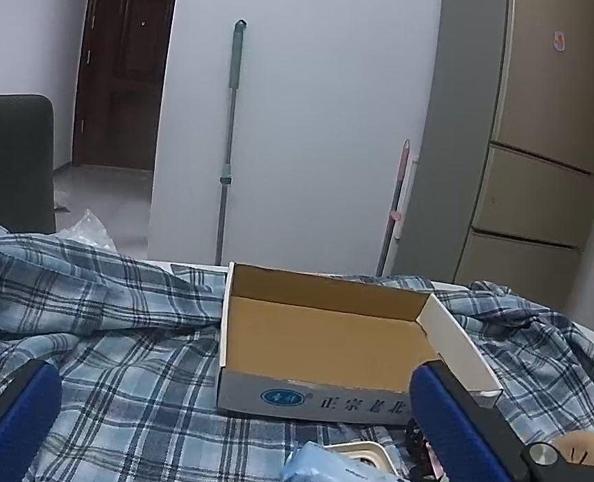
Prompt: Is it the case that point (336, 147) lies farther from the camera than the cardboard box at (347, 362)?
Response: yes

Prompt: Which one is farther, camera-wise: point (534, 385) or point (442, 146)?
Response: point (442, 146)

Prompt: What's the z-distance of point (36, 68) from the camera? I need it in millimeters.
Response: 2583 mm

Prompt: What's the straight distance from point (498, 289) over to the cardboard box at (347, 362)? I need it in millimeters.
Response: 348 mm

